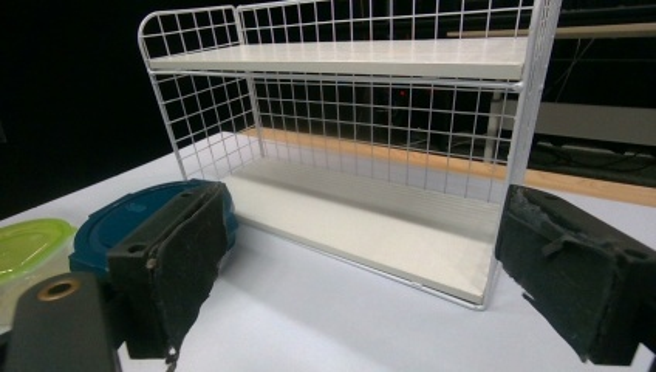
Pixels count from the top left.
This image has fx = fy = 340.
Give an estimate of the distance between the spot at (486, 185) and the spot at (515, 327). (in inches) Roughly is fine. 9
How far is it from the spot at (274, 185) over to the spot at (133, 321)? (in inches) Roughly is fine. 17
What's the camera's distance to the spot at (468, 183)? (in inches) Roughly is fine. 18
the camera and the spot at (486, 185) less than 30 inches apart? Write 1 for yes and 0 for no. 1
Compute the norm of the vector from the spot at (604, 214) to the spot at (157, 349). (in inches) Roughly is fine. 19
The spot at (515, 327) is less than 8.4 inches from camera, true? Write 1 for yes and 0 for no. 0
